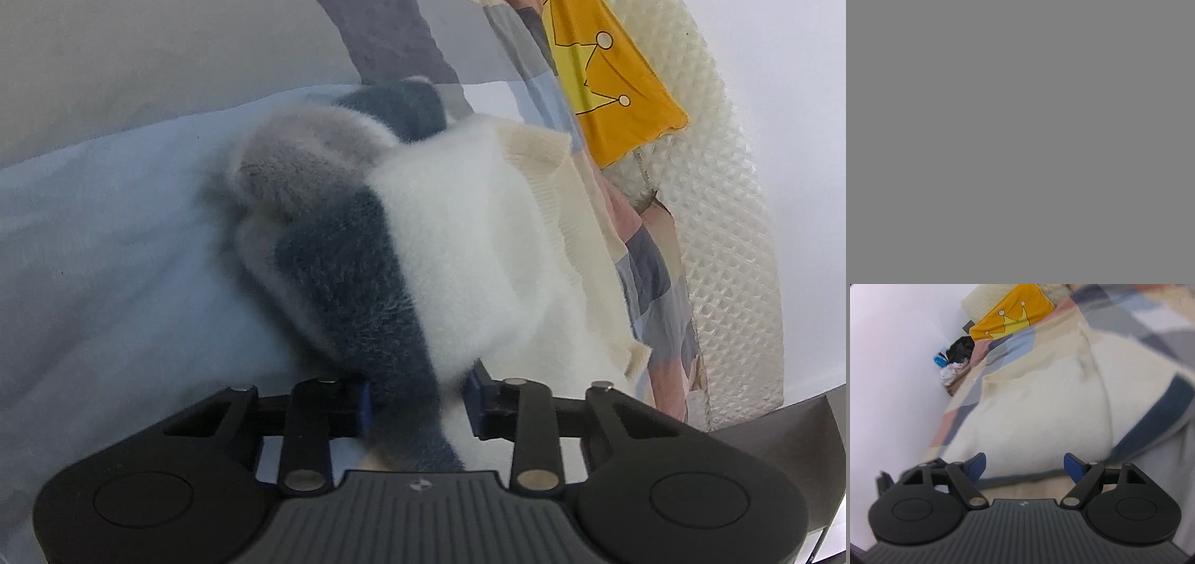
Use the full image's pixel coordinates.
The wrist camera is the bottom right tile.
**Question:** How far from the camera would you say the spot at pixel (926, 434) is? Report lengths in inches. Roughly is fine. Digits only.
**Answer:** 45

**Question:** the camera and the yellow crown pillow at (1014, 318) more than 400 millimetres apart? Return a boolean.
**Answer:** true

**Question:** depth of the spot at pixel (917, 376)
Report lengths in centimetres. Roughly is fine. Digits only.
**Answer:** 116

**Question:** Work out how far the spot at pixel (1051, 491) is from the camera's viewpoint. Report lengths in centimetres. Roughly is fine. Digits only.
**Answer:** 20

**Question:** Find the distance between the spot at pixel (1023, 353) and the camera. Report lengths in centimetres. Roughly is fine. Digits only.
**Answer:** 65

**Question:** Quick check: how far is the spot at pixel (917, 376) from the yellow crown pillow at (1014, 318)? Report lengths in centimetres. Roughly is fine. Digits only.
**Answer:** 96

